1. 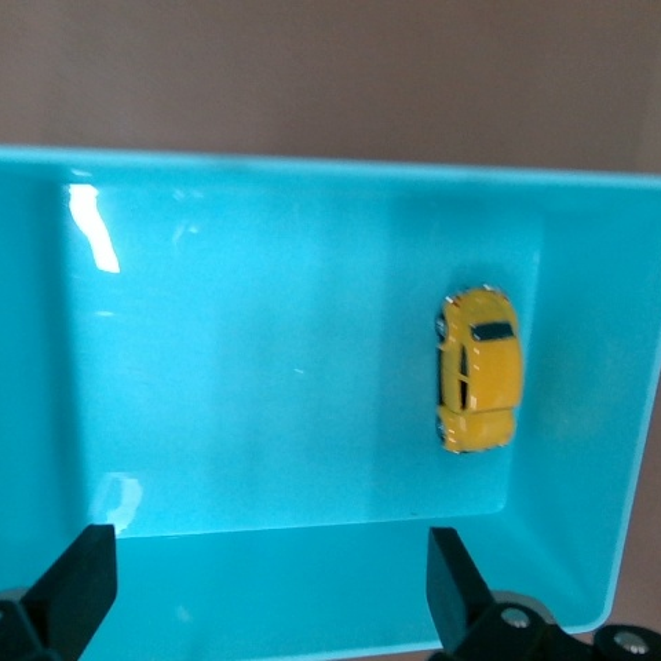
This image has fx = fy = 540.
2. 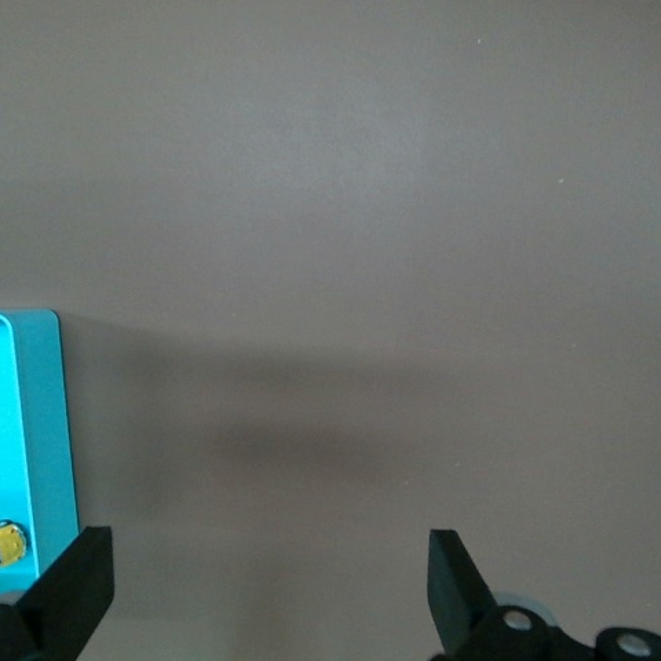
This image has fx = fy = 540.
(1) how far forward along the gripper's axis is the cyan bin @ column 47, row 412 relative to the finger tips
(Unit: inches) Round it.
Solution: Approx. 14 inches
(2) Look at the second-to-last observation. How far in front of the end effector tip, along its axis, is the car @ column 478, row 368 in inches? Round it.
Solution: Approx. 6 inches
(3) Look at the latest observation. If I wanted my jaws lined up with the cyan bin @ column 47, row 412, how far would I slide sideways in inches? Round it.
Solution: 9 inches left
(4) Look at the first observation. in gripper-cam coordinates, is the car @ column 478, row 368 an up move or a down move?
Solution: Up
